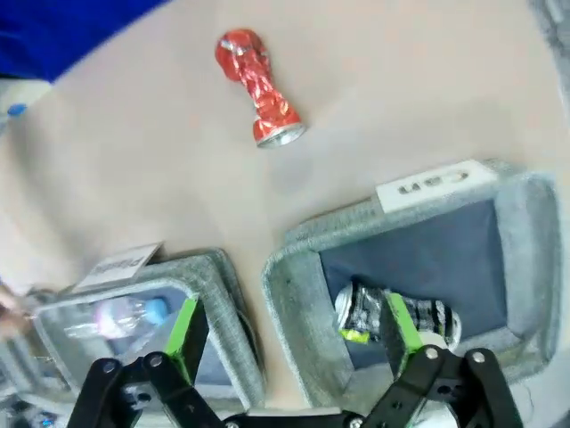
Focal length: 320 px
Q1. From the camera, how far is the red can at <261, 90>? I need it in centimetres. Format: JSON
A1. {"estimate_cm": 29.5}

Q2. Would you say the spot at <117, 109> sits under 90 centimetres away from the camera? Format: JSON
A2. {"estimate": true}

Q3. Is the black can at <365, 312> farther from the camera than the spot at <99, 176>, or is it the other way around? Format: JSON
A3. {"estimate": "spot at <99, 176>"}

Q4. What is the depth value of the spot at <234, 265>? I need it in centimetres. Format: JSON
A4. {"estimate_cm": 38.3}

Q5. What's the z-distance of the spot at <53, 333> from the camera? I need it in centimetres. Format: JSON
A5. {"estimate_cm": 35.8}

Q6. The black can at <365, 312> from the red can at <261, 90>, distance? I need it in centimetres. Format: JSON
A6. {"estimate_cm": 23.8}

